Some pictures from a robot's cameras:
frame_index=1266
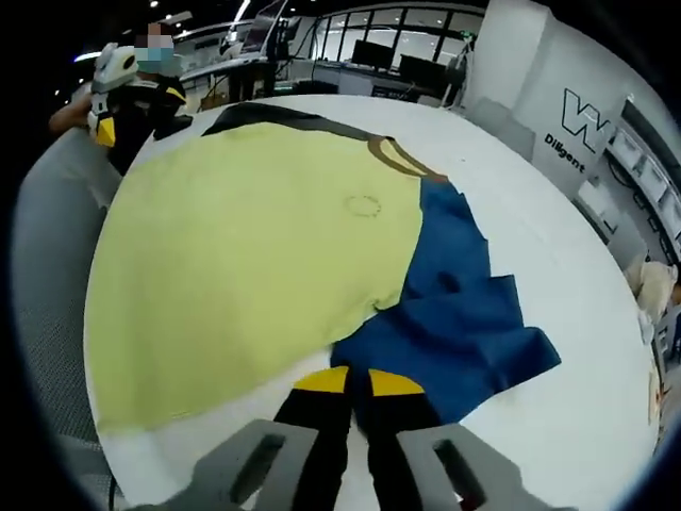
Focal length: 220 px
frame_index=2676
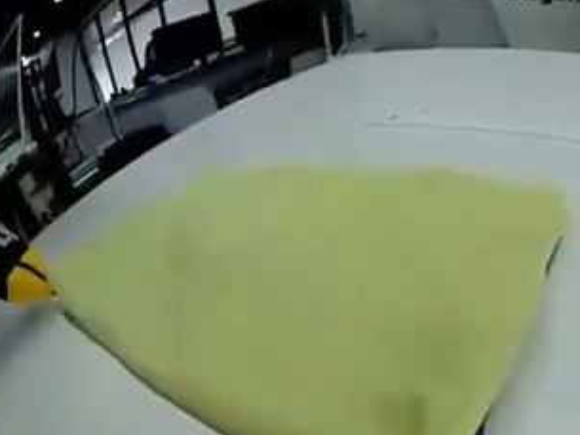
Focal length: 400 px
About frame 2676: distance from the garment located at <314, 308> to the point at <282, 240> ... 8 centimeters.
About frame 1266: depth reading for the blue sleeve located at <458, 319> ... 14 centimeters.
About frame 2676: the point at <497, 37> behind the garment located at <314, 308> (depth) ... 152 centimeters.
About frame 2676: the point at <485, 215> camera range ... 22 centimeters.
